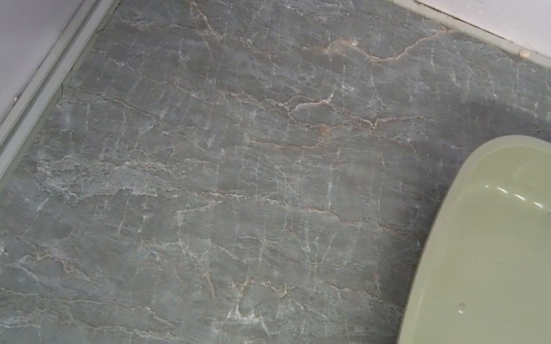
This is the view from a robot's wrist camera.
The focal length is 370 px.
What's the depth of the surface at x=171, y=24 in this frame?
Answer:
Roughly 37.4cm from the viewpoint.
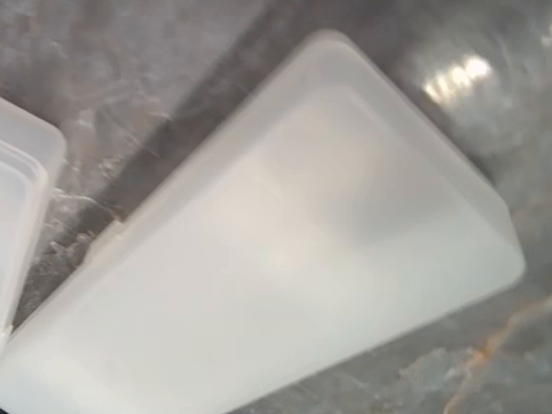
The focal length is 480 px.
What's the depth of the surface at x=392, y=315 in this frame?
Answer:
Roughly 14.5cm from the viewpoint.
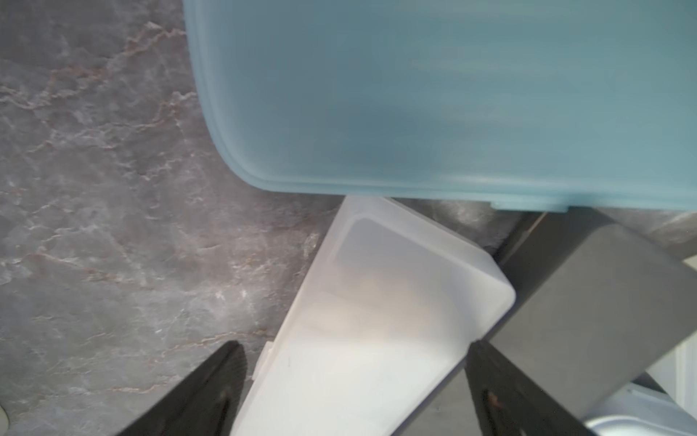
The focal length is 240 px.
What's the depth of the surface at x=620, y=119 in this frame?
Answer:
Roughly 8.1cm from the viewpoint.
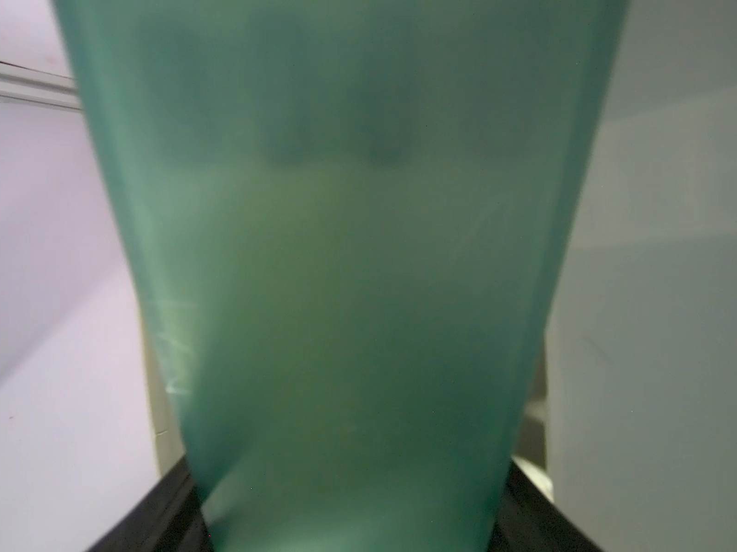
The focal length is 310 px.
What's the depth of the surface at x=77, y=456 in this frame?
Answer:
Roughly 37.3cm from the viewpoint.
